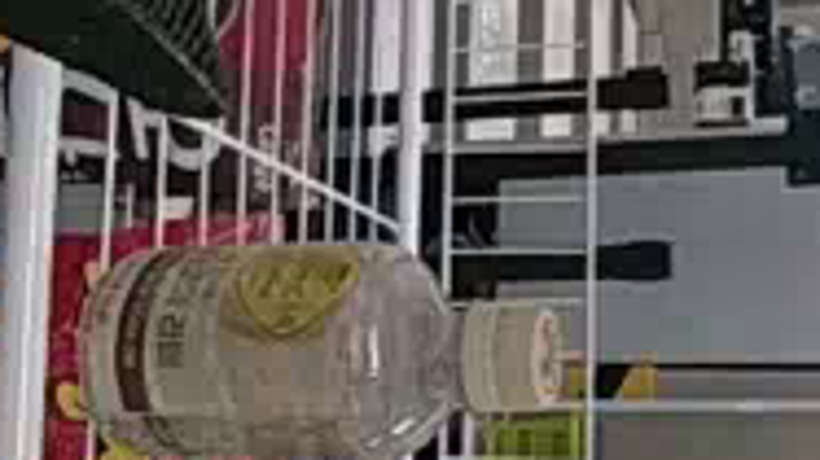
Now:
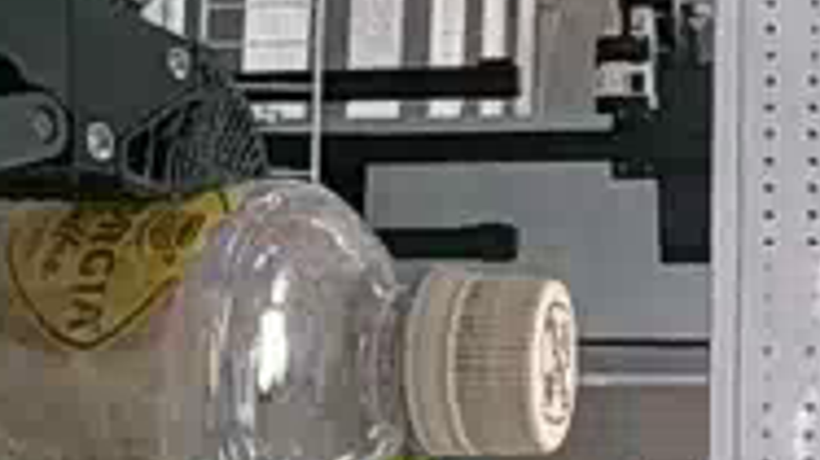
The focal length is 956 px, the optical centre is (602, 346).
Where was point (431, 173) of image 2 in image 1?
[572, 186]
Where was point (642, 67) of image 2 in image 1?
[742, 91]
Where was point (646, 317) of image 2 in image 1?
[796, 340]
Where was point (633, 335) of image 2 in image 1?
[782, 358]
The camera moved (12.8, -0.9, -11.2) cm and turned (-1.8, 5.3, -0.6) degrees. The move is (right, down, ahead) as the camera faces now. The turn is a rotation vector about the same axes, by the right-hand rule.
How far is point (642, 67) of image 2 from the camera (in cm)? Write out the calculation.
Match in image 1: (742, 91)
Lens distortion: small
Corrected for the turn = (742, 91) rotated by (1.8, -5.3, 0.6) degrees = (656, 62)
Disparity in x = 656 − 642 = 14 px
Pixels from centre = 656 − 602 = 54 px
Depth = (focal length × move right − pixels from centre × move ahead) / disparity = (956 × 12.8 − 54 × (-11.2)) / 14 = (12236.8 − (-604.8)) / 14 = 12841.6 / 14 = 917.3 cm
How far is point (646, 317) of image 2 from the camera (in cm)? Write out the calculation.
Match in image 1: (796, 340)
Lens distortion: small
Corrected for the turn = (796, 340) rotated by (1.8, -5.3, 0.6) degrees = (706, 312)
Disparity in x = 706 − 646 = 60 px
Pixels from centre = 706 − 602 = 104 px
Depth = (focal length × move right − pixels from centre × move ahead) / disparity = (956 × 12.8 − 104 × (-11.2)) / 60 = (12236.8 − (-1164.8)) / 60 = 13401.6 / 60 = 223.4 cm
